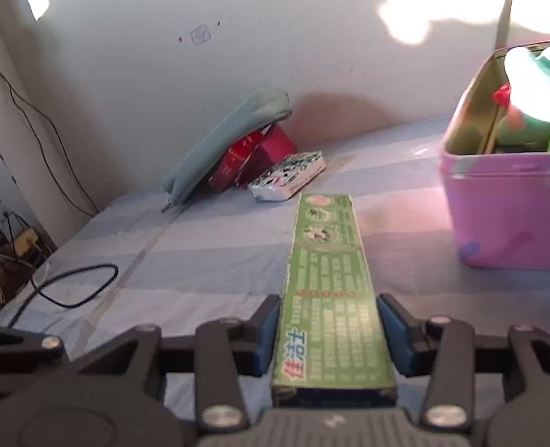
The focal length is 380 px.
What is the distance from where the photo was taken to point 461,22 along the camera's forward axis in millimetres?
353

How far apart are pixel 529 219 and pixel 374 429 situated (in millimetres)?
154

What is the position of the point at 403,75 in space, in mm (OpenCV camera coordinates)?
(156, -185, 426)

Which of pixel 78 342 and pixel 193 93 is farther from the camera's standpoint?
pixel 193 93

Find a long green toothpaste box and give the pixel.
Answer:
[329,272]

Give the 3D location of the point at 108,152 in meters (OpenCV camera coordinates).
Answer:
(-0.366, -0.149, 0.759)

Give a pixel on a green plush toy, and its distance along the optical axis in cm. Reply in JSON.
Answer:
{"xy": [549, 88], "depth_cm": 21.4}

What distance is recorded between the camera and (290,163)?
424 mm

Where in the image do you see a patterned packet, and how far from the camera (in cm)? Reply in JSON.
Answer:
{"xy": [288, 175], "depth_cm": 39.7}

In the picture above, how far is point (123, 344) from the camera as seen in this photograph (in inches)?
3.35

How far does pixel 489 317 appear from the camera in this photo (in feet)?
0.538

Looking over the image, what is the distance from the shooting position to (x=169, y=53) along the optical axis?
21.65 inches

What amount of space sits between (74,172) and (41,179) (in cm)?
9.2

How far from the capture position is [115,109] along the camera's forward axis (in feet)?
2.216

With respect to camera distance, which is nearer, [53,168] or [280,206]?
[280,206]

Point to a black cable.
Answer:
(69, 287)

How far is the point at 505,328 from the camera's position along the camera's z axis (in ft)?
0.501

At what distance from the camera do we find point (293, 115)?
529 mm

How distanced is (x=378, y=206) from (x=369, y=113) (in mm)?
224

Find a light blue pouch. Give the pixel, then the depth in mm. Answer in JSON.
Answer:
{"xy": [222, 145], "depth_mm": 442}

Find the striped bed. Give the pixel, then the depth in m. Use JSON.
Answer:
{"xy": [202, 251], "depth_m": 0.382}

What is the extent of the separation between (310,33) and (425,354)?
0.451 m
